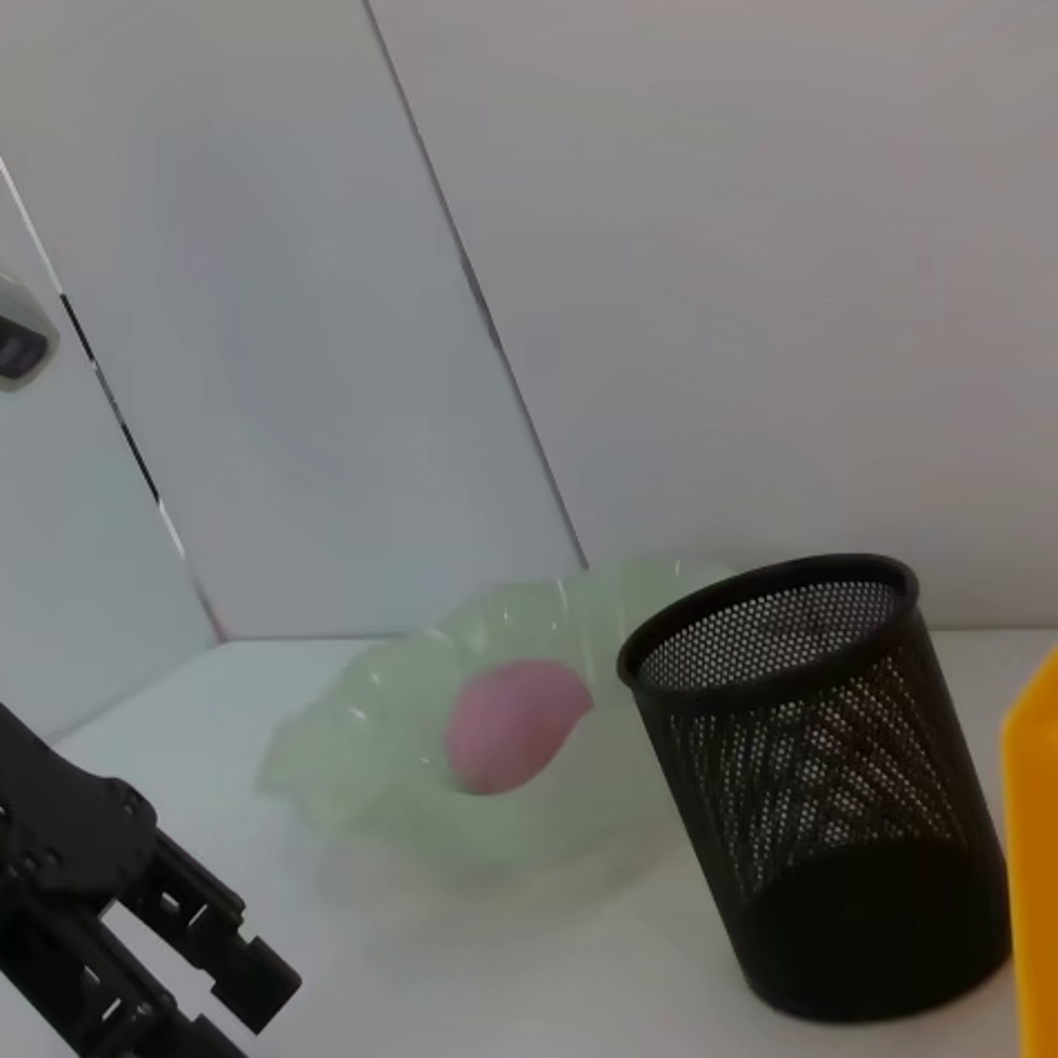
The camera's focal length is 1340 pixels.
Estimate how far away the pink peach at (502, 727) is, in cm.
56.7
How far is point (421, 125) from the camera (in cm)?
64.4
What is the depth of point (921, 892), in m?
0.349
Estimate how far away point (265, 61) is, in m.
0.705
